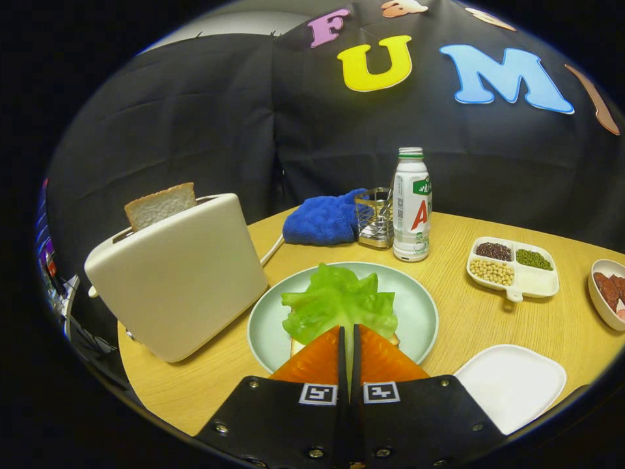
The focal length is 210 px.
[request] Which is nearer to the camera, would you say: the white bottle at [412, 206] or the point at [499, 281]?
[reply] point at [499, 281]
[request] How far away from the viewer does the leafy greens at [338, 303] sit? [centimetres] Number only.
[reply] 16.3
[request] The blue cloth at [324, 220] is how far from the camera? [centimetres] Number only.
[reply] 41.7
[request] Tell which is farther away: the point at [351, 228] or the pale green plate at [418, 306].
[reply] point at [351, 228]
[request] how far the point at [351, 228] from the blue cloth at [324, 220]
[centimetres] Number only.
[reply] 5.7
[request] Depth of the cream toaster at [182, 280] from the viewer? [centimetres] Number only.
[reply] 18.6
[request] Estimate how far from the lens the point at [439, 345] is. [centimetres] Number only.
[reply] 15.8
